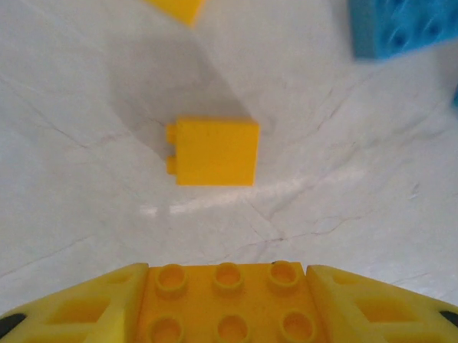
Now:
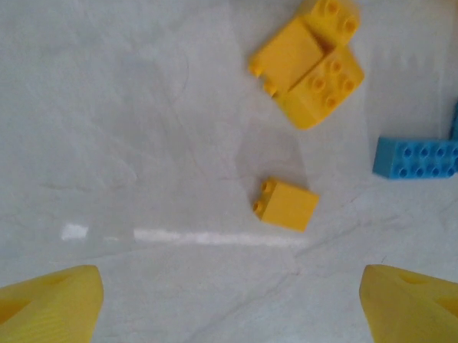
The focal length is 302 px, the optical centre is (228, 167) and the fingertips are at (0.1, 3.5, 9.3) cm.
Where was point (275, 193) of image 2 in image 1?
[180, 139]
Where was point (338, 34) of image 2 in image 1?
out of view
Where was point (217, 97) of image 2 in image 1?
[35, 18]
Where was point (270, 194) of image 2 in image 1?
[174, 142]
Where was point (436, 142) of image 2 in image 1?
out of view
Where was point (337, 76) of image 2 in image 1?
out of view
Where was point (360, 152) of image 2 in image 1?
[321, 31]
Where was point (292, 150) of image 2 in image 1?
[198, 64]
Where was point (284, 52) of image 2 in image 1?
out of view
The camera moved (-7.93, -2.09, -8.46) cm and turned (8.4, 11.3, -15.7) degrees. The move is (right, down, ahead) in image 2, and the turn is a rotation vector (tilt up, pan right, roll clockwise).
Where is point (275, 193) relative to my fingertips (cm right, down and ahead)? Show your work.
Same point in image 1: (180, 139)
Lens distortion: small
With the camera's turn undone = (180, 139) rotated by (-8.4, -11.3, 15.7) degrees = (121, 162)
Parallax in x = 121 − 275 = -154 px
Pixels from centre = 121 − 228 = -107 px
Depth = (focal length × move right − pixels from centre × move ahead) ÷ parallax = (302 × (-7.93) − (-107) × (-8.46)) ÷ (-154) = (-2394.86 − 905.22) ÷ (-154) = -3300.08 ÷ (-154) = 21.4 cm
Right of the camera = (x − centre x) × depth ÷ focal length = (275 − 228) × 21.4 ÷ 302 = 3.3 cm
Down from the camera = (y − centre y) × depth ÷ focal length = (193 − 167) × 21.4 ÷ 302 = 1.8 cm
Offset = (right, down, depth) − fingertips = (3.3, 1.8, 21.4) − (0.1, 3.5, 9.3) = (3.2, -1.7, 12.1) cm
Between the fingers? no
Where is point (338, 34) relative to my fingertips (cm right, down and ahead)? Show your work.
Same point in image 1: out of view, so can't triangulate
Estimated depth ≈ 18.2 cm
Right of the camera = (x − centre x) × depth ÷ focal length = (338 − 228) × 18.2 ÷ 302 = 6.6 cm
Down from the camera = (y − centre y) × depth ÷ focal length = (34 − 167) × 18.2 ÷ 302 = -8.0 cm
Offset = (right, down, depth) − fingertips = (6.6, -8.0, 18.2) − (0.1, 3.5, 9.3) = (6.5, -11.5, 8.9) cm
Between the fingers? no
